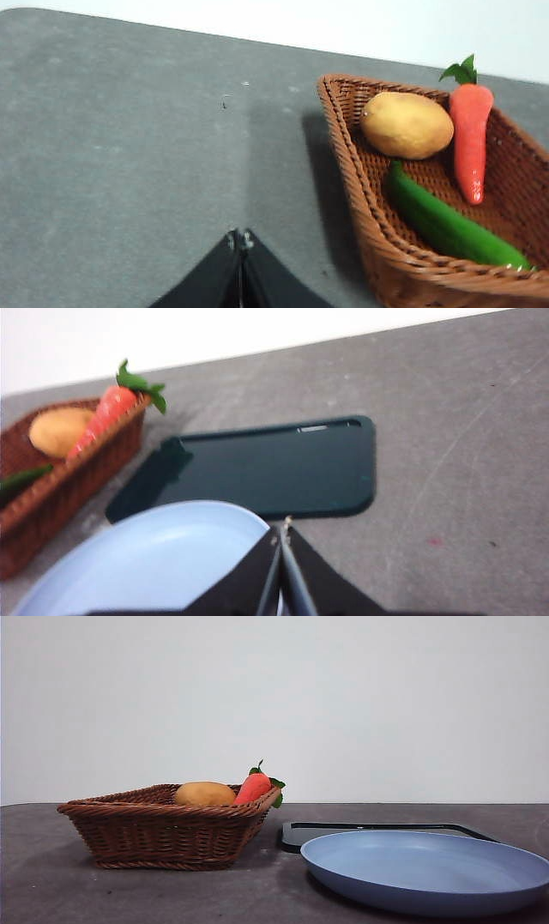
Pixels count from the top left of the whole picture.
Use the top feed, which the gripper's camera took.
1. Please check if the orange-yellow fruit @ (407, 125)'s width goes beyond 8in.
no
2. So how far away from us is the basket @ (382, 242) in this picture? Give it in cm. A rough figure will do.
about 25cm
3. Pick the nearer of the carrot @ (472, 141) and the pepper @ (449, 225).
the pepper
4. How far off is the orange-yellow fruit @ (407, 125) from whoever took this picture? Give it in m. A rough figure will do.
about 0.40m
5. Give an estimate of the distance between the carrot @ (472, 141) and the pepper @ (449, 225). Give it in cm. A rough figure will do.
about 13cm
